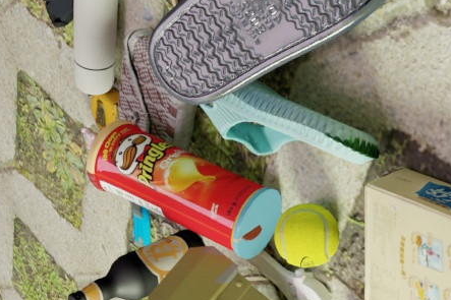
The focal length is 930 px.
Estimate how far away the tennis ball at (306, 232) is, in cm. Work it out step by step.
Edges: (273, 235), (339, 235)
True size parallel to the image plane ≈ 6.7 cm
Size in the image = 339 − 273 = 66 px
Distance = focal length × true size / size in the image = 930 × 6.7 / 66 = 94.4 cm
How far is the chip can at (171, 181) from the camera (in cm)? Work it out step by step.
Edges: (91, 146), (274, 231)
True size parallel to the image plane ≈ 22.4 cm
Size in the image = √((274 − 91)² + (231 − 146)²) = 202 px
Distance = focal length × true size / size in the image = 930 × 22.4 / 202 = 103.1 cm
